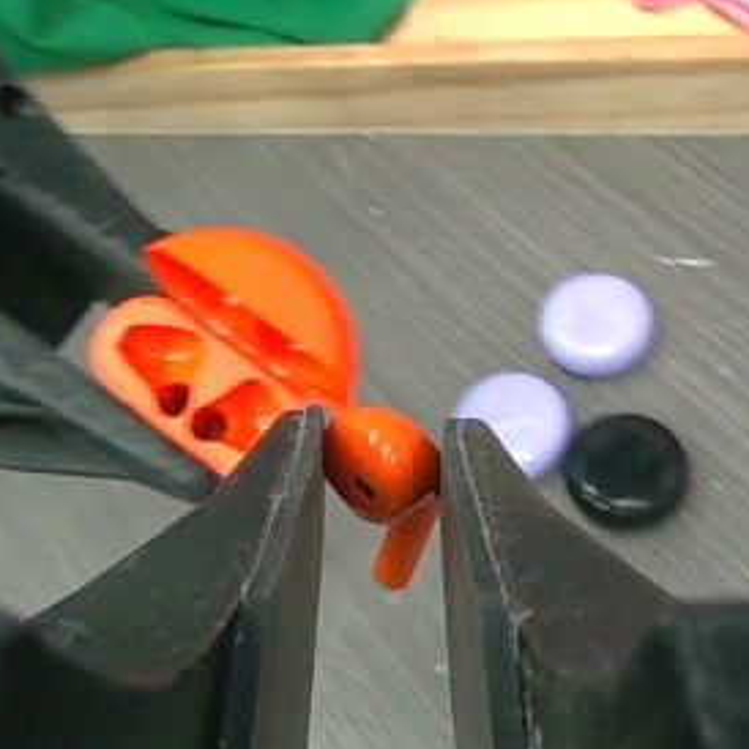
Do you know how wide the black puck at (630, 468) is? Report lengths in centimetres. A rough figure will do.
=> My estimate is 5 cm.
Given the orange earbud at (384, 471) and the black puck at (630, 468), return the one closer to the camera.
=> The orange earbud, by the look of it.
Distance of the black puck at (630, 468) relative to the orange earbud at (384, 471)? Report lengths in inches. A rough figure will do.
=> Estimated: 12 in.
